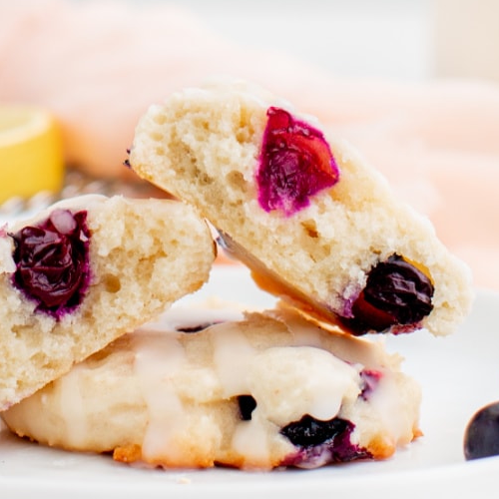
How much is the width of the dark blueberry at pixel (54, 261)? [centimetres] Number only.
1.1
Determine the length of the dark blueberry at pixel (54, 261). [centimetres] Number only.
1.6
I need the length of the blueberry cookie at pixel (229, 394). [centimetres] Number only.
6.1
